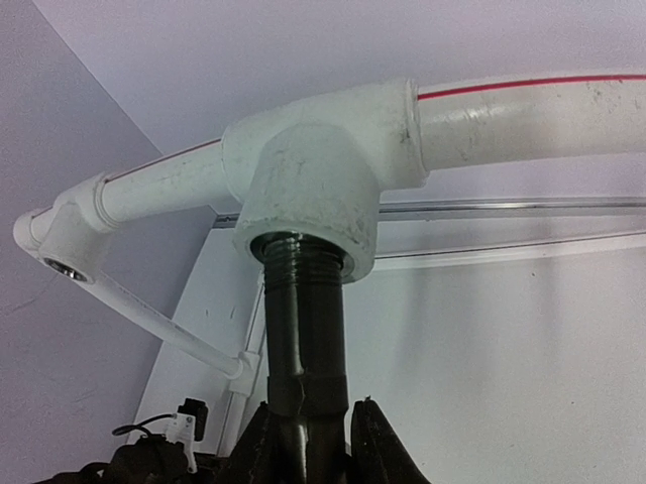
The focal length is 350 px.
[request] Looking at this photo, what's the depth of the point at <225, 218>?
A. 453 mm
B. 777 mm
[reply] B
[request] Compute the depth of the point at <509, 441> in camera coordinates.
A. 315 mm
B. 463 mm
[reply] A
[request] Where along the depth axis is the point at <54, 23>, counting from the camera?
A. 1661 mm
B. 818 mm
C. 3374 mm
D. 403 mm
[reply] D
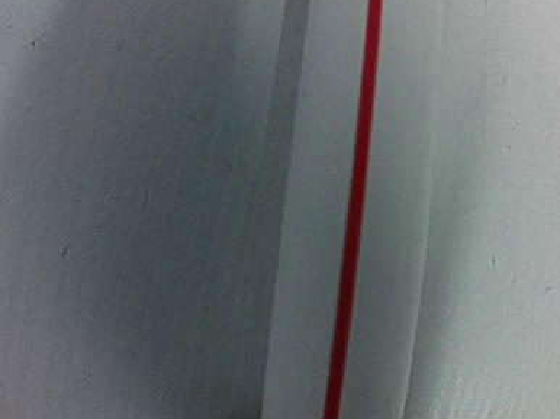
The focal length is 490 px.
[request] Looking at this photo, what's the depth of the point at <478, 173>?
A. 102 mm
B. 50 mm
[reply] A
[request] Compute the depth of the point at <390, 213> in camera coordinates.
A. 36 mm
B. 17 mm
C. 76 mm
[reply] C
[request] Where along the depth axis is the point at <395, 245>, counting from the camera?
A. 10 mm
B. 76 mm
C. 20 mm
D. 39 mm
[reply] B
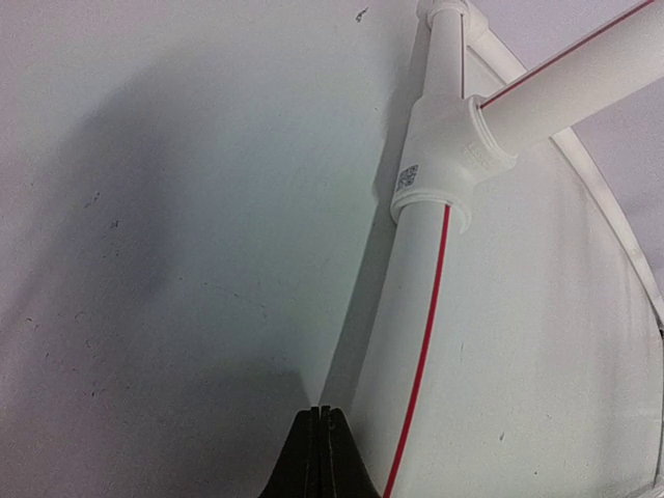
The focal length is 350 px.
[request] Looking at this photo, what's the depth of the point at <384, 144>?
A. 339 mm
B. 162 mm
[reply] B
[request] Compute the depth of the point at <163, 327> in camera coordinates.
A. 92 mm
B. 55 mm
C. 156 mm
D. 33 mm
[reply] A
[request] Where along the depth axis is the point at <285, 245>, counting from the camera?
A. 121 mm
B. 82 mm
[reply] A
